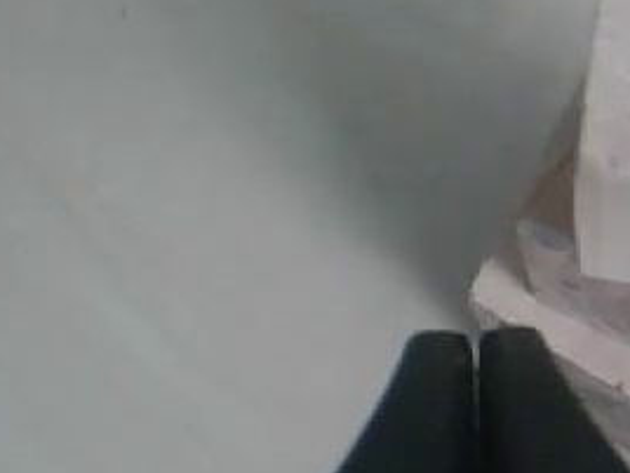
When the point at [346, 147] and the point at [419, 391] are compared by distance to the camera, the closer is the point at [419, 391].
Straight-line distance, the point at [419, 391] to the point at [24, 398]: 25.9 centimetres.
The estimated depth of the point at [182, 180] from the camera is 35.3 centimetres.
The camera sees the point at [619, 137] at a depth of 12.7 centimetres.
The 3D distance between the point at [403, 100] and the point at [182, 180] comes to 7.0 centimetres.
